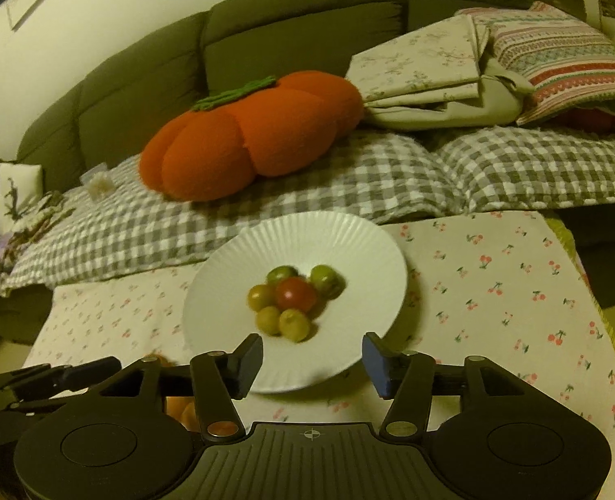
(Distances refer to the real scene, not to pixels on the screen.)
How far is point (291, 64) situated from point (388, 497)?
85.8 cm

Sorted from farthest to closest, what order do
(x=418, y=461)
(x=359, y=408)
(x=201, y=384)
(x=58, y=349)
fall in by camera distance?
(x=58, y=349) → (x=359, y=408) → (x=201, y=384) → (x=418, y=461)

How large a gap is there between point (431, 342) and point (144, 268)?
15.51 inches

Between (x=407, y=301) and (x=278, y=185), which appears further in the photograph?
(x=278, y=185)

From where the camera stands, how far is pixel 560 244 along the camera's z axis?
0.783 ft

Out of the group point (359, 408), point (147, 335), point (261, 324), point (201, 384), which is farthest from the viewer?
point (147, 335)

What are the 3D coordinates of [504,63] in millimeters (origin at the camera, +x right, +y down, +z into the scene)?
(337, -333, 373)

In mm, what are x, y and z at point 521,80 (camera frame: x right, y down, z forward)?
(314, -259, 317)

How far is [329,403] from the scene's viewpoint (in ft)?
0.699

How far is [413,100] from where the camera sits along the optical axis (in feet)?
1.420

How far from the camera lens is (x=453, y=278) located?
0.889ft

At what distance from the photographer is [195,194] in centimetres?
36.7

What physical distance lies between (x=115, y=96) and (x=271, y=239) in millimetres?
932

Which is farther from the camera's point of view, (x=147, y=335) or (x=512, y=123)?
(x=512, y=123)

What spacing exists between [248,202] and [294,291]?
6.79 inches

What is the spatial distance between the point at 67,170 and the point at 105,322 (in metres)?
0.949

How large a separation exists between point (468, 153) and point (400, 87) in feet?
0.533

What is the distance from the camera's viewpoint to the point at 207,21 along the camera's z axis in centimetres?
74.0

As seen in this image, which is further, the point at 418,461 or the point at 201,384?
the point at 201,384

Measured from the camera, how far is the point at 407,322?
0.828 feet

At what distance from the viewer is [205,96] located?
0.803 metres

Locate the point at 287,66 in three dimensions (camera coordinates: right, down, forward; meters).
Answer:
(-0.054, -0.492, 0.710)

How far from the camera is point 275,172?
0.369 metres
